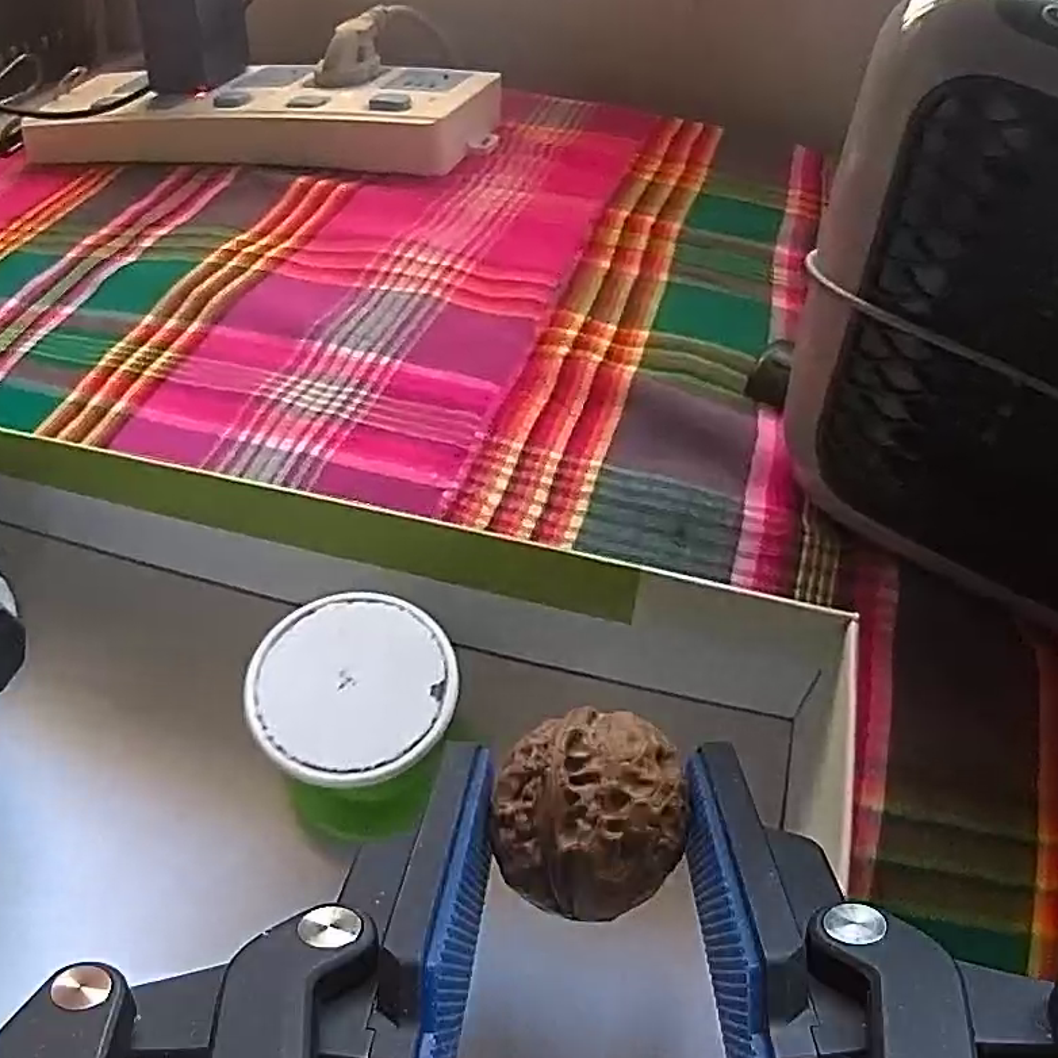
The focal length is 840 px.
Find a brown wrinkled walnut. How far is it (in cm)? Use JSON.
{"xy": [589, 796], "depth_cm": 10.3}
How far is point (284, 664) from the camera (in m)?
0.124
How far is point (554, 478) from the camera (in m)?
0.201
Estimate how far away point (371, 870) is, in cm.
8.8
